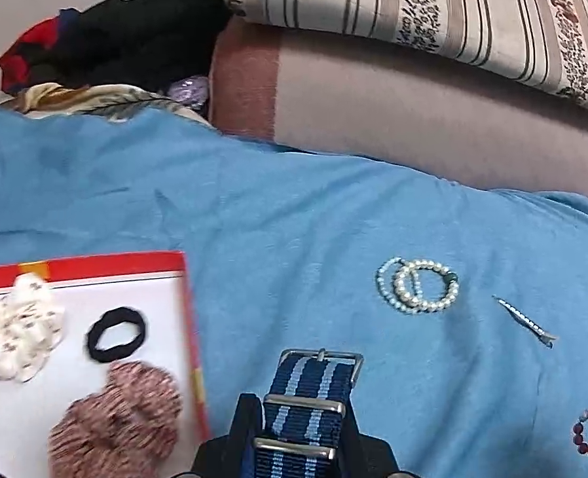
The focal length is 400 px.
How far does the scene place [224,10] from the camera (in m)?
0.631

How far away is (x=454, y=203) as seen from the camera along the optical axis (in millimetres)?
519

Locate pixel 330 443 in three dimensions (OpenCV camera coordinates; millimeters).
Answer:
(9, 49, 87)

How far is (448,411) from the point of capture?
266 mm

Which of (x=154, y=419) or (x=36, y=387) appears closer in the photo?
(x=154, y=419)

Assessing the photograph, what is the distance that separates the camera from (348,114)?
572mm

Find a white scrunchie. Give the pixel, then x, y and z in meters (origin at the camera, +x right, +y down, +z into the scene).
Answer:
(14,336), at (-0.196, 0.060, 0.227)

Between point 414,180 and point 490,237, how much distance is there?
142mm

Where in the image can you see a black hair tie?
(119, 332)

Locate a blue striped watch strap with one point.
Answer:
(306,434)

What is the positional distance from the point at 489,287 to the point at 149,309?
12.95 inches

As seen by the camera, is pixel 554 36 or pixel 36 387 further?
pixel 554 36

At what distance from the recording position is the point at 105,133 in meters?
0.493

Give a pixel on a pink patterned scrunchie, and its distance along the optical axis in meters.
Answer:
(116, 427), 0.197 meters

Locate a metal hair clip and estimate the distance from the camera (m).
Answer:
[525, 321], 0.353 m

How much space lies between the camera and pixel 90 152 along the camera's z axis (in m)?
0.470

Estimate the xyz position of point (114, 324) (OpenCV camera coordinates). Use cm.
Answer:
(-13.7, 6.1, 28.0)

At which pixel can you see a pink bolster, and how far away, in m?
(417, 113), 0.567 m

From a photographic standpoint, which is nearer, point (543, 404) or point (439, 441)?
point (439, 441)

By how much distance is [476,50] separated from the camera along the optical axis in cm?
47.9

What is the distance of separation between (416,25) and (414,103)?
12.5 centimetres

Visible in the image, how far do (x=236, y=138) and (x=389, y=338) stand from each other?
396 mm

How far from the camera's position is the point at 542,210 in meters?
0.561
